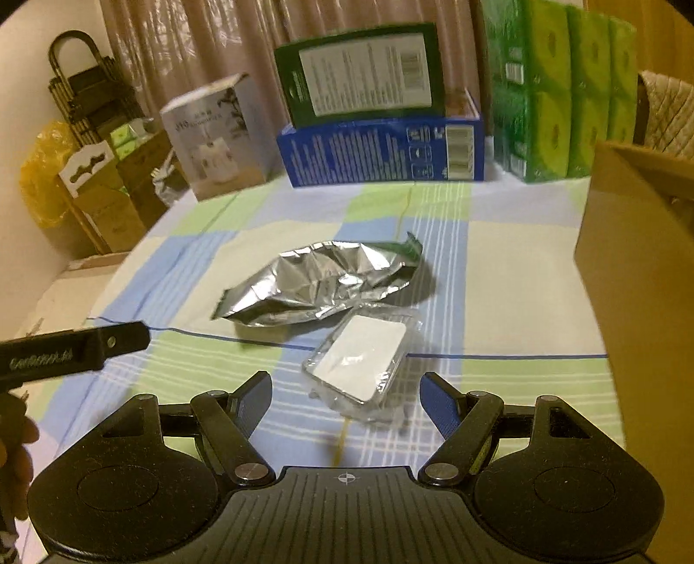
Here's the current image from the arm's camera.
The spot at x=544, y=321 has a depth from the camera of 0.23 m.
Seen from the camera, of the spot at x=482, y=69 and the spot at x=427, y=531 the further one is the spot at x=482, y=69.
The distance from the spot at x=541, y=515 to the spot at x=427, y=531 is 0.02 m.
The image puts the spot at x=541, y=515 at a depth of 0.04 m.
From where the picture was taken, the spot at x=546, y=102 is about 0.29 m away.
For the spot at x=433, y=494 versus the spot at x=165, y=155, the deeper object is the spot at x=165, y=155.
A string stretched from the spot at x=482, y=69 to the spot at x=433, y=494 would measure 1.39 m.
